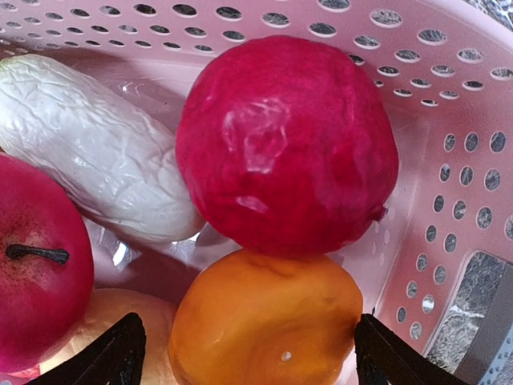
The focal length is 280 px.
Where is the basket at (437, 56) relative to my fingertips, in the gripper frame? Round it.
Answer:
6 cm to the right, 10 cm up and 1 cm forward
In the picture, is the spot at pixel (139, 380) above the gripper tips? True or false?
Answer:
false
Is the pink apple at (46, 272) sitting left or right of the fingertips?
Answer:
left
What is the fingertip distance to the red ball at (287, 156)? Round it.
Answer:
about 7 cm
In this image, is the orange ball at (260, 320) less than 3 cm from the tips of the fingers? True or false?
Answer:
true
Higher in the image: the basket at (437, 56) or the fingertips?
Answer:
the basket at (437, 56)
